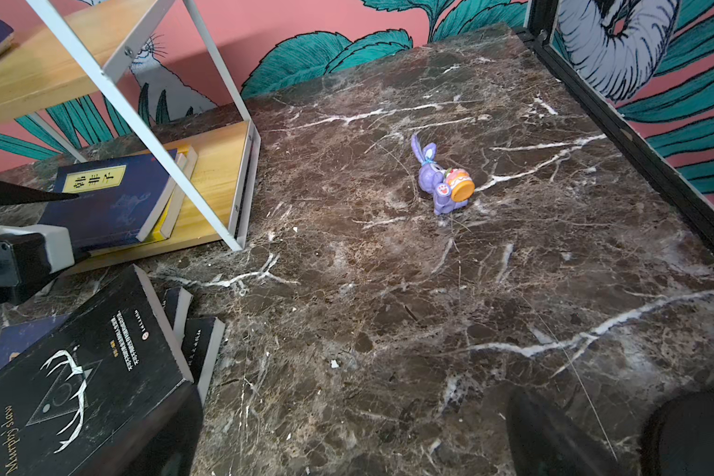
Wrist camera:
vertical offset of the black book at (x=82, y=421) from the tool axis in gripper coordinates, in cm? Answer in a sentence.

The gripper's vertical error to the black book at (x=82, y=421), expressed in its own frame, is 16.0 centimetres down.

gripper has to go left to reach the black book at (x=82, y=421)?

Yes.

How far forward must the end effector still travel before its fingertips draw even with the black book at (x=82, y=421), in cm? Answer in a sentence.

Along the gripper's pointing direction, the black book at (x=82, y=421) lies ahead of the fingertips by 9.8 centimetres.

